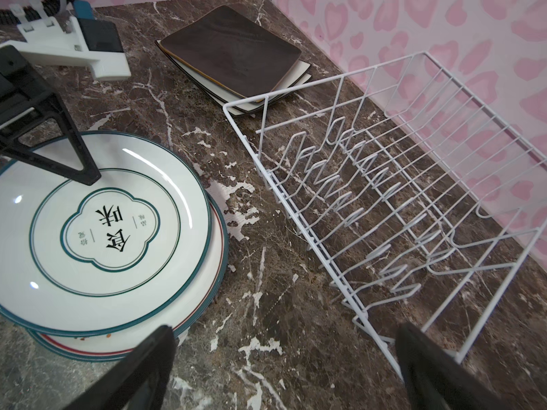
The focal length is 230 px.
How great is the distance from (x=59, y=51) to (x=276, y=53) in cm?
35.8

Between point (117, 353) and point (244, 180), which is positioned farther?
point (244, 180)

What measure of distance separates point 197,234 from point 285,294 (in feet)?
0.436

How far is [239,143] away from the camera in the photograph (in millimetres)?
396

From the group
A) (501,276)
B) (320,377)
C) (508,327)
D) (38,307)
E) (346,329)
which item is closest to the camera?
(38,307)

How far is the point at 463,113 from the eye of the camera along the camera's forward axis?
0.436 metres

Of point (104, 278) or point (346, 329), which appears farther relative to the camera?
point (346, 329)

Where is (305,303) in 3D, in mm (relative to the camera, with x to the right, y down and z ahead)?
(43, 122, 299)

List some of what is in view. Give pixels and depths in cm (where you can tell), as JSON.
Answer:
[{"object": "white wire dish rack", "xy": [339, 77]}, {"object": "dark brown square plate", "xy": [232, 45], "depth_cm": 44.6}]

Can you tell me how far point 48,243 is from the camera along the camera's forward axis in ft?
0.784

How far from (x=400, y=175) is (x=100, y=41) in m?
0.474

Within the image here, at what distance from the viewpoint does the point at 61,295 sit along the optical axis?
0.225m

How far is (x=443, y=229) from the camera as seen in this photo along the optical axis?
0.400m

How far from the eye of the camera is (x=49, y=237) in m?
0.241

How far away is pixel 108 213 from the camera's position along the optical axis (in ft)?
0.881

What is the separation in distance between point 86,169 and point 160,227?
88 mm

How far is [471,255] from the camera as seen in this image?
387mm

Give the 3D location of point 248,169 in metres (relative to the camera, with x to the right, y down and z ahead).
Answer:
(-0.040, -0.054, 0.376)
